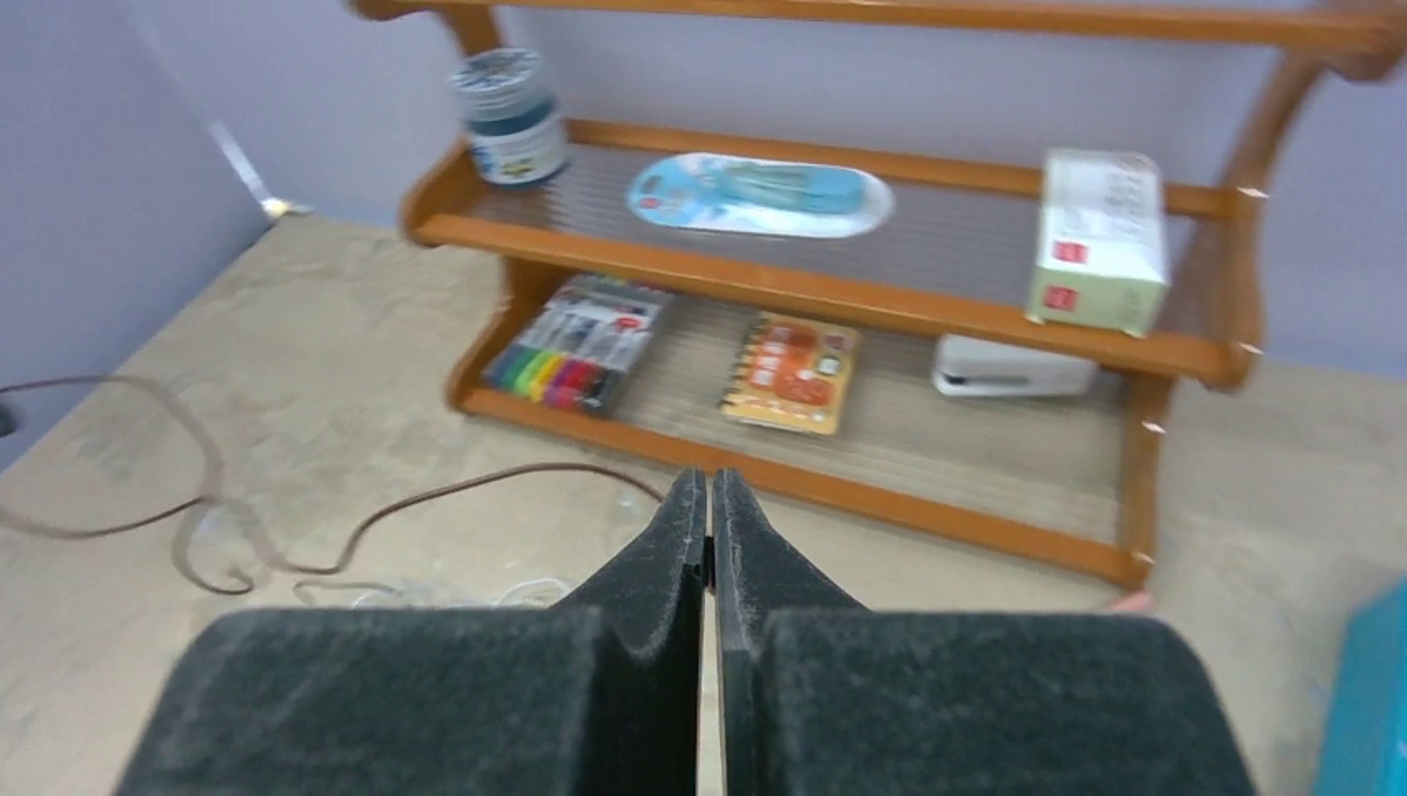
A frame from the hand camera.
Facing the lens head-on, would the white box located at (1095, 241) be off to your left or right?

left

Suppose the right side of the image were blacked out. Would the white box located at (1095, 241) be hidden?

yes

